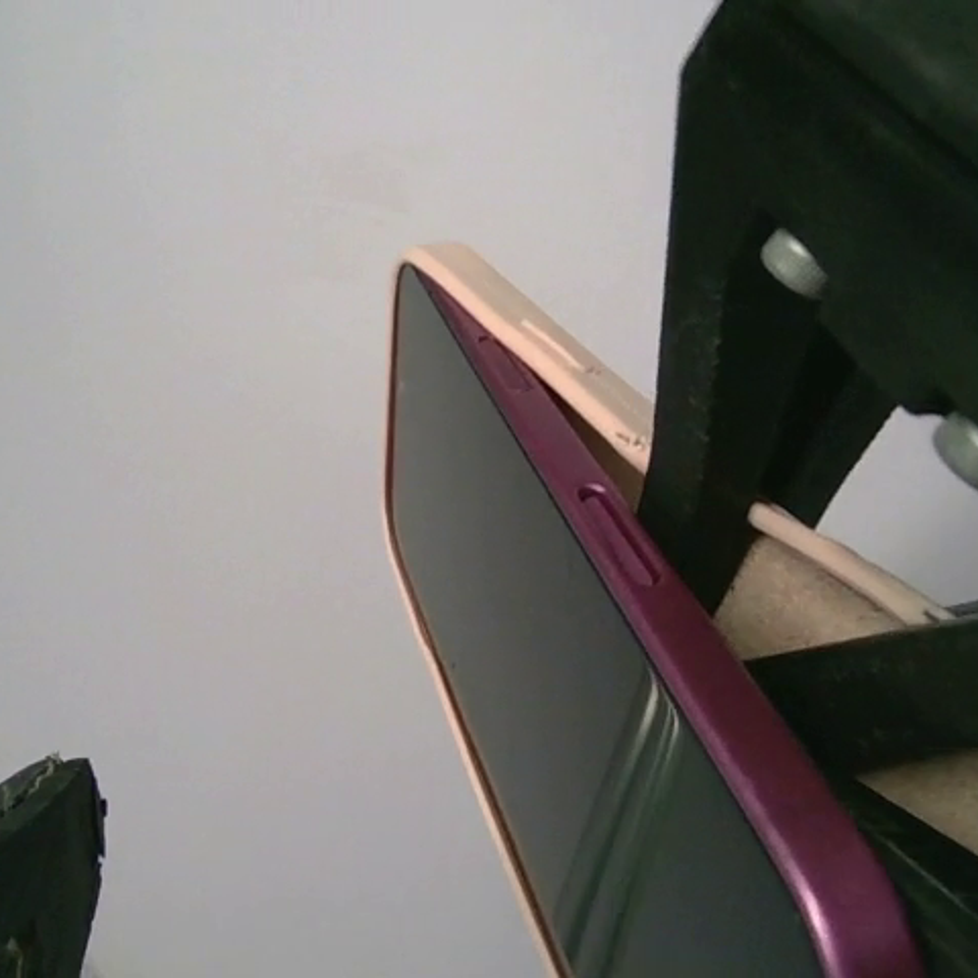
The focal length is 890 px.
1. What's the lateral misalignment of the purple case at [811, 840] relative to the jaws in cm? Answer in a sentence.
The lateral move that lines the hand up with the purple case is 3.2cm to the right.
